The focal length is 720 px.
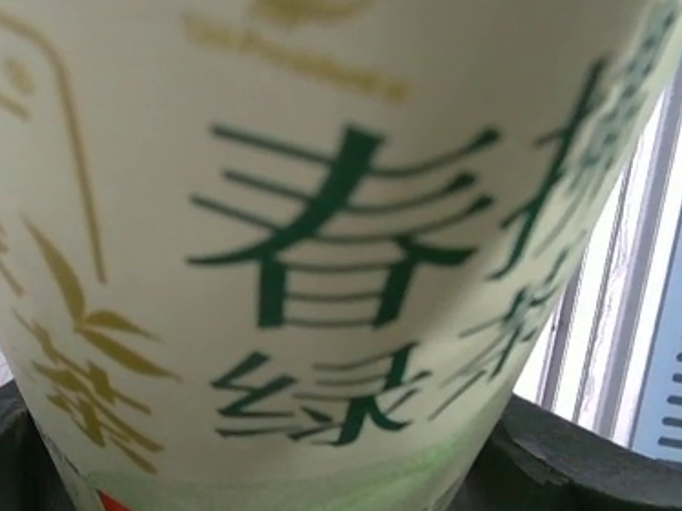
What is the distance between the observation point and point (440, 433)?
0.077 metres

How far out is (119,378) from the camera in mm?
64

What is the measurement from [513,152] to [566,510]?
45mm

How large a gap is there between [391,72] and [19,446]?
7.1 centimetres

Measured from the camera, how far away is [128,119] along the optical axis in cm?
4.4

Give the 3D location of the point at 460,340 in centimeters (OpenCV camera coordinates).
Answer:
(1.0, 0.7, 6.4)

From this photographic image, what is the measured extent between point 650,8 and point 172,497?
64 mm

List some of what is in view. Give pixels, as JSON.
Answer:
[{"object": "clear bottle", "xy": [279, 179]}]

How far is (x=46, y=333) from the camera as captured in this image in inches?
2.49

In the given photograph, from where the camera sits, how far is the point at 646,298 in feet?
1.196

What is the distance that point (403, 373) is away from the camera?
0.064 m

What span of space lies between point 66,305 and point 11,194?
0.012m

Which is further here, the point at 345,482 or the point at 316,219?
the point at 345,482

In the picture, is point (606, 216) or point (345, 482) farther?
point (606, 216)

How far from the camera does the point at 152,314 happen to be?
56 millimetres

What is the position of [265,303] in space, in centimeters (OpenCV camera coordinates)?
(-0.6, 0.4, 5.4)

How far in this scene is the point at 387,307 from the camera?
5.7cm

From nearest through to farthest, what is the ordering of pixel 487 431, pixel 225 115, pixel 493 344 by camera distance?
1. pixel 225 115
2. pixel 493 344
3. pixel 487 431
